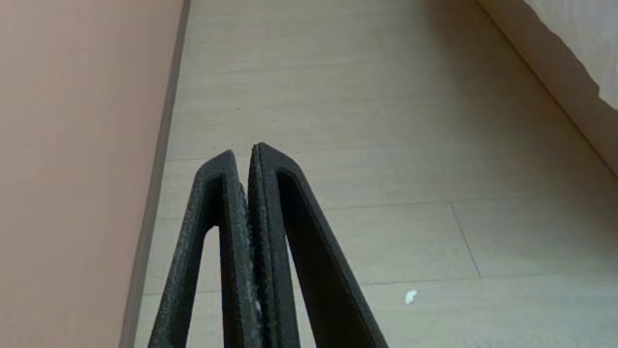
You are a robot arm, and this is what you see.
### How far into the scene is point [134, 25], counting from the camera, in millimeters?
1200 millimeters, roughly.

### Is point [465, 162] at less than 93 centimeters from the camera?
No

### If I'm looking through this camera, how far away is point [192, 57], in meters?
Point [192, 57] sits about 1.765 meters away.

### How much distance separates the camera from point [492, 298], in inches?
41.0 inches from the camera.

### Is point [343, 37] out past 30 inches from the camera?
Yes

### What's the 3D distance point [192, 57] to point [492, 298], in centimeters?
That's roughly 107.9 centimeters.

